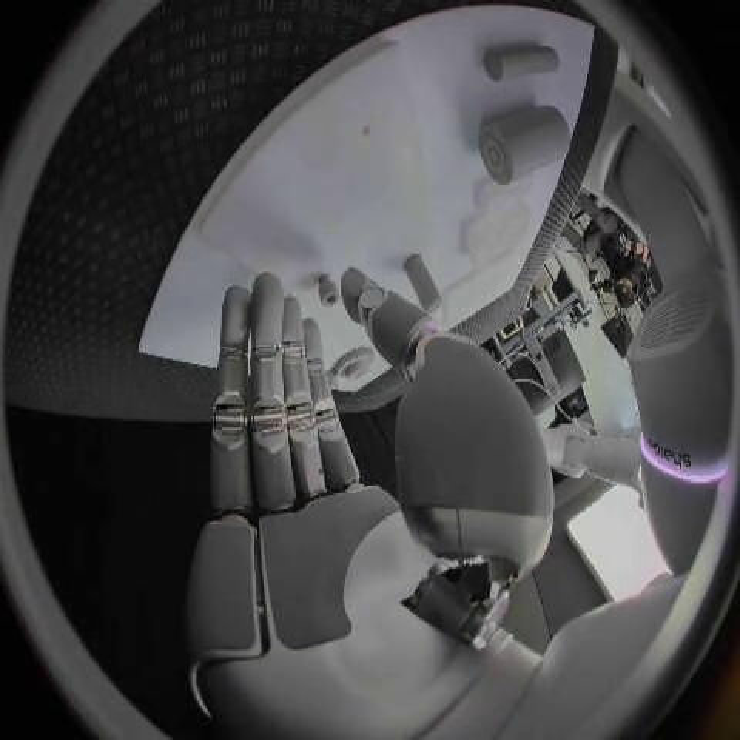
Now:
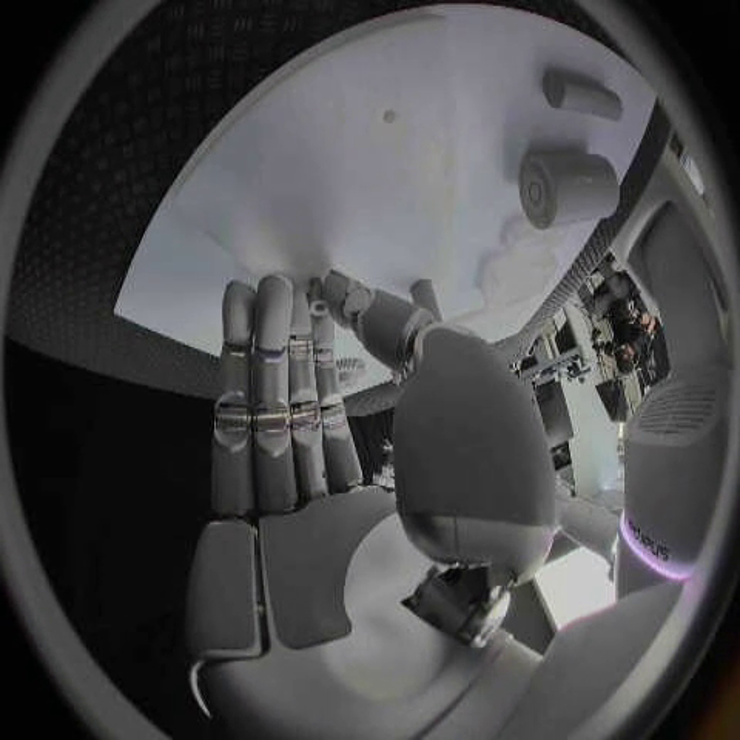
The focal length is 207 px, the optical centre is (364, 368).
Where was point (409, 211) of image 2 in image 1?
[391, 200]
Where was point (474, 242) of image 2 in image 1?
[451, 212]
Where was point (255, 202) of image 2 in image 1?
[266, 221]
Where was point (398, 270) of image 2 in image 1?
[390, 252]
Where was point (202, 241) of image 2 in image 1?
[220, 264]
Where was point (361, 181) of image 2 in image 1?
[349, 185]
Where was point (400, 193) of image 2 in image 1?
[381, 187]
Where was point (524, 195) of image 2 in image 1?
[486, 159]
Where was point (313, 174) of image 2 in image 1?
[311, 188]
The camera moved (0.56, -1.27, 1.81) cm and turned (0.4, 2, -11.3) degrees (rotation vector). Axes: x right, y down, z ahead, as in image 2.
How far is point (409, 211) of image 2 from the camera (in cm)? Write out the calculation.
Match in image 1: (391, 200)
Lens distortion: too large to triangulate
Depth by eye ≈ 9.3 cm
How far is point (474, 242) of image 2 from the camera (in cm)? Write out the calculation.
Match in image 1: (451, 212)
Lens distortion: too large to triangulate
Depth by eye ≈ 12.5 cm
